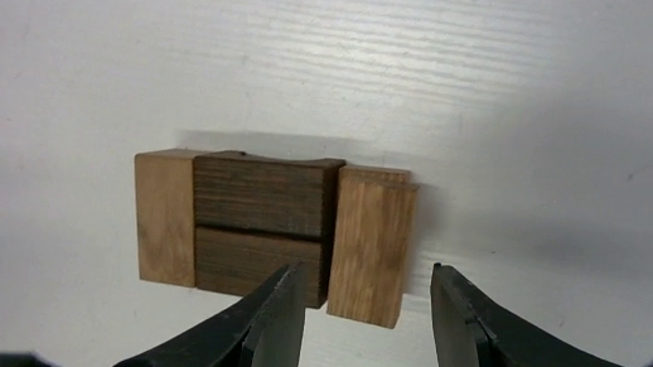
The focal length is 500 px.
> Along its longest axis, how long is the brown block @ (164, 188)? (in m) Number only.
0.060
